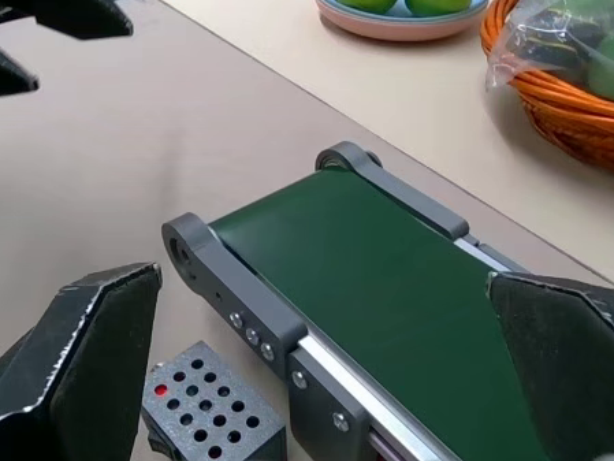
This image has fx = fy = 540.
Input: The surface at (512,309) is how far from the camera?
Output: 94 mm
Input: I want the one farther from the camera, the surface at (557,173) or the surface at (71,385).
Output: The surface at (557,173)
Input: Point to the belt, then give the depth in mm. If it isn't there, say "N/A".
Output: (391,297), 222 mm
